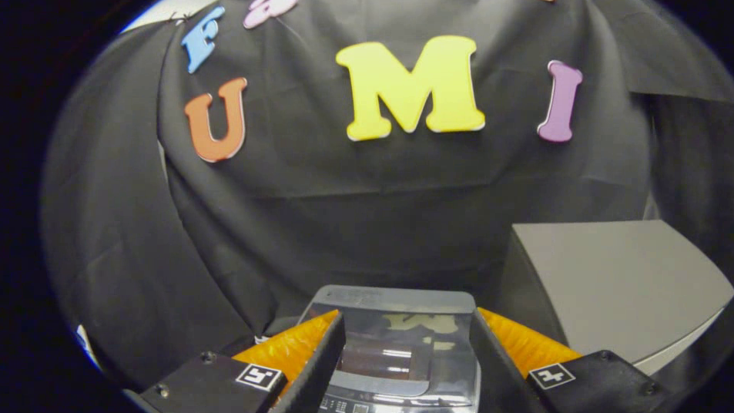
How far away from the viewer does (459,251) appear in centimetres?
35.8

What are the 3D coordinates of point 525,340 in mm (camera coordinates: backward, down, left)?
(-85, 76, -74)

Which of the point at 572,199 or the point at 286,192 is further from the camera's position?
the point at 286,192

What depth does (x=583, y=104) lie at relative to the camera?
21.0cm

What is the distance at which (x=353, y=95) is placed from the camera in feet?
0.969

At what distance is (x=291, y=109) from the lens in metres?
0.327

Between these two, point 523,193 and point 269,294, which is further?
point 269,294

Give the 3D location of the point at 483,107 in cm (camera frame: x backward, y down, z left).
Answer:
(-26.1, -14.5, -13.8)

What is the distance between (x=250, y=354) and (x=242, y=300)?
2.072ft

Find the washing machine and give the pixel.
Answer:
(394, 369)

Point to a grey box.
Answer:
[615, 284]

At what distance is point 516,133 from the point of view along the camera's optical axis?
0.867 ft

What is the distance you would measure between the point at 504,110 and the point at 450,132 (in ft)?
0.261

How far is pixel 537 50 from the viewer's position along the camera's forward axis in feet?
0.652

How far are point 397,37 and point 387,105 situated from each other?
0.113m

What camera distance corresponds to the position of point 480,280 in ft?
1.211

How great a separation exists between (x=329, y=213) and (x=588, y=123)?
0.422m

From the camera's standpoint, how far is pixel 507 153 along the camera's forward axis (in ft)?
0.918

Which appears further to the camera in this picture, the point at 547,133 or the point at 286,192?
the point at 286,192
